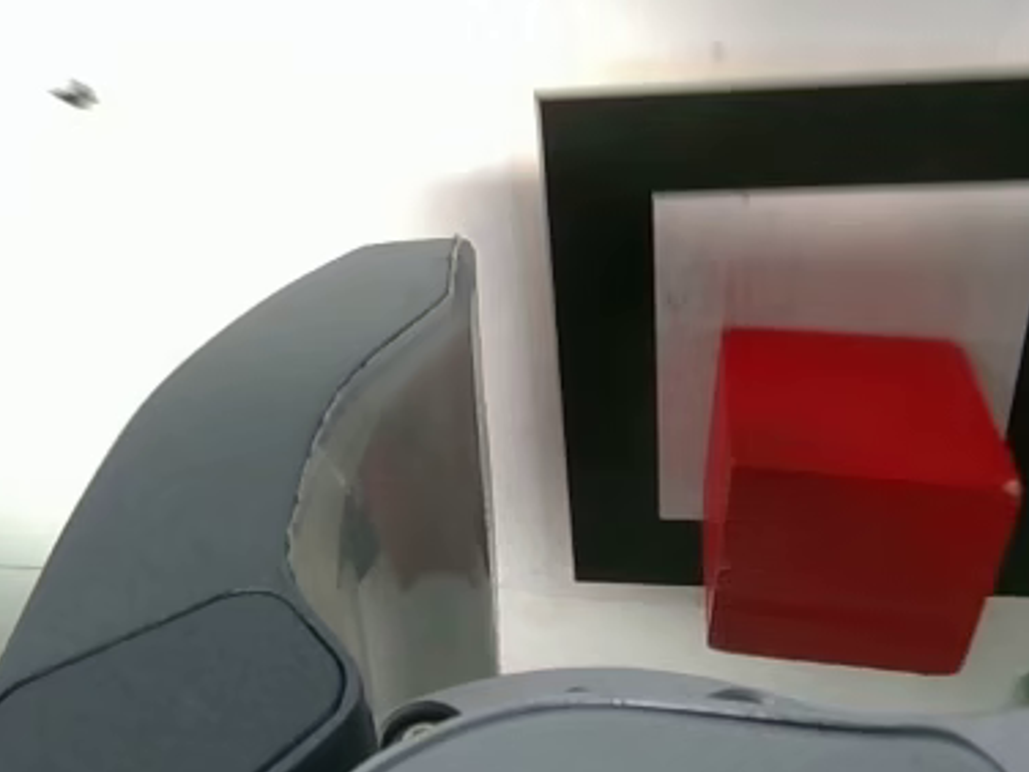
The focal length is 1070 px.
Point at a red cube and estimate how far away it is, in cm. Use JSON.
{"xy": [855, 491], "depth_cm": 15.5}
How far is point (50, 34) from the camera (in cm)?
18.0
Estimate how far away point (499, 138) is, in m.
0.176
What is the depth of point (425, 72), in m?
0.173
